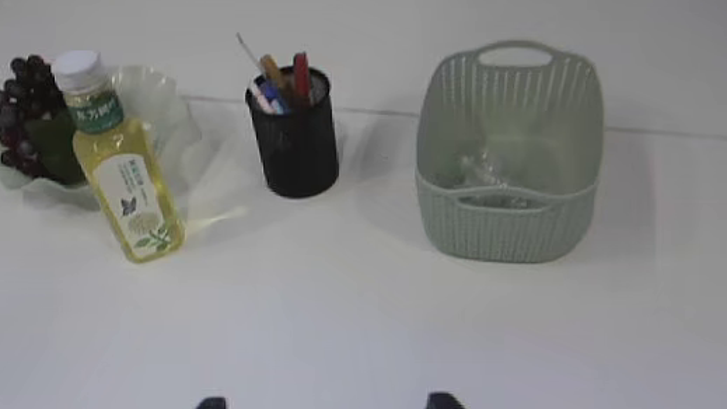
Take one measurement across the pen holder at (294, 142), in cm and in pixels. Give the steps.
Physical size ≈ 7.4 cm
Edge pixels: (258, 146), (332, 127)
Size in the image = √((332 - 258)² + (146 - 127)²) = 76 px
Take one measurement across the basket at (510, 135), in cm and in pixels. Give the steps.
Physical size ≈ 16.0 cm
Edge pixels: (418, 146), (600, 155)
Size in the image = √((600 - 418)² + (155 - 146)²) = 182 px
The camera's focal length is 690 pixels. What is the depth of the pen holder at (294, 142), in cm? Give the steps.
Depth = focal length × physical size / size in the image = 690 × 7.4 / 76 = 67.2 cm
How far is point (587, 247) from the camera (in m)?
0.612
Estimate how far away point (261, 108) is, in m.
0.656
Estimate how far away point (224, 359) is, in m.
0.581
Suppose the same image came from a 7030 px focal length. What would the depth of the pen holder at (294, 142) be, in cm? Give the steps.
Depth = focal length × physical size / size in the image = 7030 × 7.4 / 76 = 684.5 cm
